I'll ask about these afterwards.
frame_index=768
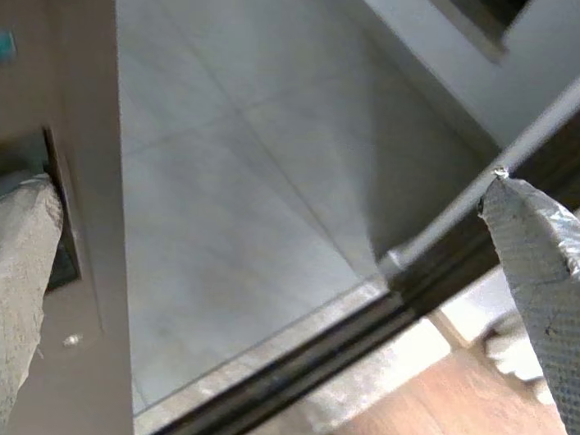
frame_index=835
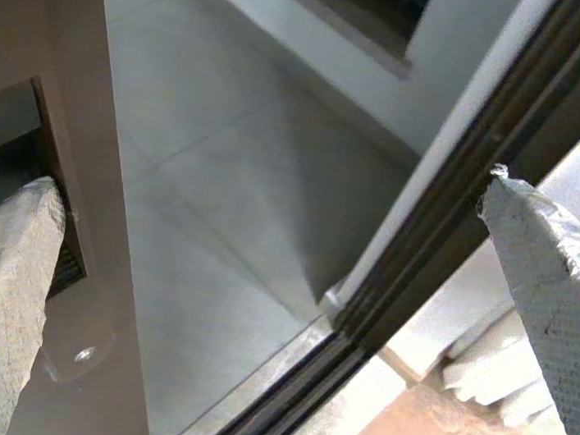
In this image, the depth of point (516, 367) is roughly 1.03 m.
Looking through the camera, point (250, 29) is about 1.69 m away.
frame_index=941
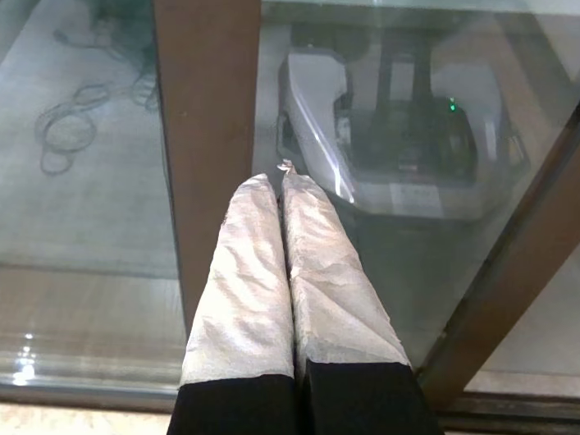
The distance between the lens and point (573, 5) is 0.49 m.
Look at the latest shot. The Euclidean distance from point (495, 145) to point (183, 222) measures 0.36 m.
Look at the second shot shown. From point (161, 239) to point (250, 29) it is 0.78 m.
